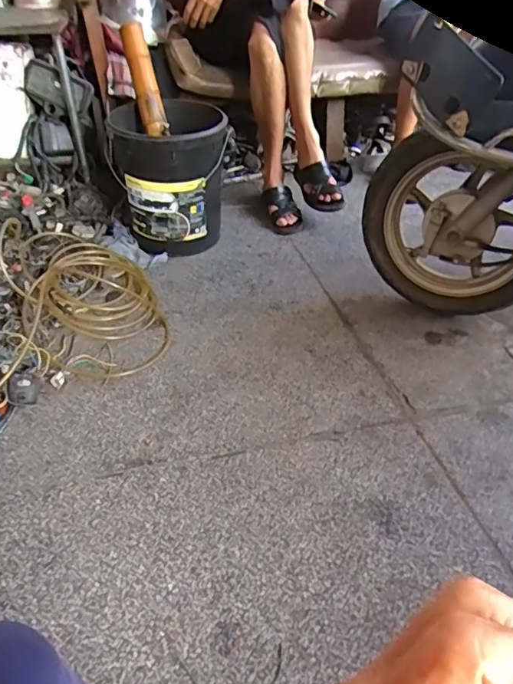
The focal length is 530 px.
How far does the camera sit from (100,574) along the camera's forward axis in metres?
0.805

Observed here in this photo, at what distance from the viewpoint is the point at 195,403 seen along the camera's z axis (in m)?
1.077

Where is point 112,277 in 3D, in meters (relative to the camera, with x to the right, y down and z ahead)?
(-0.389, -0.173, 1.427)

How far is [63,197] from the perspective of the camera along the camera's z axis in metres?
1.715

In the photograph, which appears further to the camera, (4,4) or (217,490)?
(4,4)

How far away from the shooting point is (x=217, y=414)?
1.054 meters

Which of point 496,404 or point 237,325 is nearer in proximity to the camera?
point 496,404

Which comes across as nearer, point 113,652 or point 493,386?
point 113,652

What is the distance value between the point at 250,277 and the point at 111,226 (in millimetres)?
493

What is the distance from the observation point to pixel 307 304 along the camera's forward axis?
136.5 centimetres

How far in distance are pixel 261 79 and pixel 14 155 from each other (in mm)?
857

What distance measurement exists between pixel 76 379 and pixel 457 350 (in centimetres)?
86.2

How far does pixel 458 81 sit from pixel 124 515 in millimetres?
923

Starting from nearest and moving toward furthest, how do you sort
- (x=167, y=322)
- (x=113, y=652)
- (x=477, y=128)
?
(x=113, y=652) < (x=477, y=128) < (x=167, y=322)

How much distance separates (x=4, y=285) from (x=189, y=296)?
46.4 centimetres

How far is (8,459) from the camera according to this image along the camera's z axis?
97.1 cm

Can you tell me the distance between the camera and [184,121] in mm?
1622

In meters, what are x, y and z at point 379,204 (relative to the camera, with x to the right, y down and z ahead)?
(0.298, -0.332, 1.273)

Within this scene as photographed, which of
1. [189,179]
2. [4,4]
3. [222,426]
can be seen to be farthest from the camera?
[4,4]

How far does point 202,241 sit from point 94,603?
1.054m

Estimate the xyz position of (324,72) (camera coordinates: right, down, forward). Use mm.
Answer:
(248, -979, 1916)

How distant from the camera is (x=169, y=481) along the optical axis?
0.932 m

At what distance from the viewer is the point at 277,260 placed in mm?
1552
